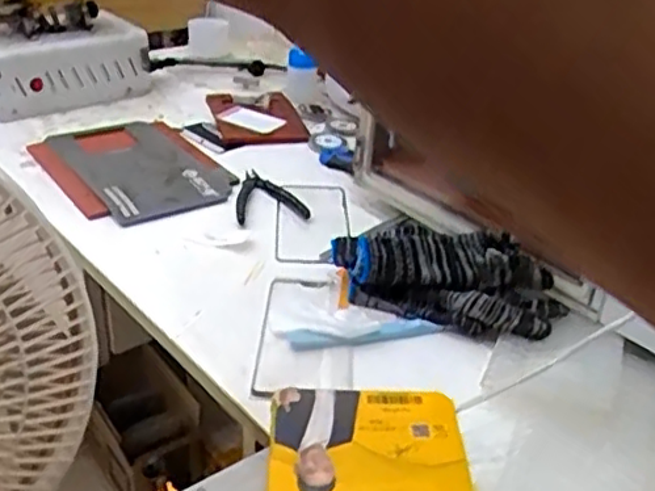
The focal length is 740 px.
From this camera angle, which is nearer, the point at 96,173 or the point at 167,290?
the point at 167,290

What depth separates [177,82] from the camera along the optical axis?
42.06 inches

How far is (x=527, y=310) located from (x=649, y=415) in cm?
12.4

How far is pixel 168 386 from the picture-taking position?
132.8 cm

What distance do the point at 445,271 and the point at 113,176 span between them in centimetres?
36.8

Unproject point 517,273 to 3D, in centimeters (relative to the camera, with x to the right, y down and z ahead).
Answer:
(16.4, 2.4, 63.7)

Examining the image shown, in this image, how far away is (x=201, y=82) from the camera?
1.071 metres

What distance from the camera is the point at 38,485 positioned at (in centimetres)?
47.8

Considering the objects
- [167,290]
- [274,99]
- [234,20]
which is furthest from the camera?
[234,20]

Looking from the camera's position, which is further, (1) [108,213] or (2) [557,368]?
(1) [108,213]

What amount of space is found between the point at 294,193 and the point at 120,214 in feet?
0.599

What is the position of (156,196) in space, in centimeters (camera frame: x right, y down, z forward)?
(-17.4, -5.0, 75.8)

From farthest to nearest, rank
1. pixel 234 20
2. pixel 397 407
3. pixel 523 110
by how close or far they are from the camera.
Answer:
pixel 234 20
pixel 397 407
pixel 523 110

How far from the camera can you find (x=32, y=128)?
0.934 metres

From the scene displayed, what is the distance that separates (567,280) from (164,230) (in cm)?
38.0

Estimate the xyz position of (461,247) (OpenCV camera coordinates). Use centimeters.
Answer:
(11.4, 0.2, 63.1)

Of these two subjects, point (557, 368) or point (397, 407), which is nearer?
point (397, 407)

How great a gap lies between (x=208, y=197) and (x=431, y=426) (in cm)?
42.9

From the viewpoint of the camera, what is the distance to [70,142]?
0.841 meters

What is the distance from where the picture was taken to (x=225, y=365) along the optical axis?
1.795 feet

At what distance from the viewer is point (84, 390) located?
47.3cm

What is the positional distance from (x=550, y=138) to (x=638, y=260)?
2.4 centimetres

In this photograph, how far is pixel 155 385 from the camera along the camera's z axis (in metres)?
1.339
